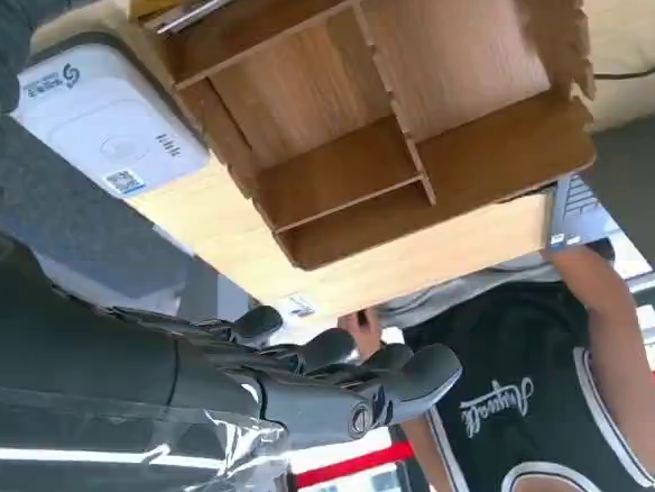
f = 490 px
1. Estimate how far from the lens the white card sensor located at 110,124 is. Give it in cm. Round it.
Roughly 31 centimetres from the viewpoint.
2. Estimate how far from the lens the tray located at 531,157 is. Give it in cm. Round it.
Roughly 28 centimetres from the viewpoint.
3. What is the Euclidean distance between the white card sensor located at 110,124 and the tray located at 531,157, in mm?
It's about 261 millimetres.
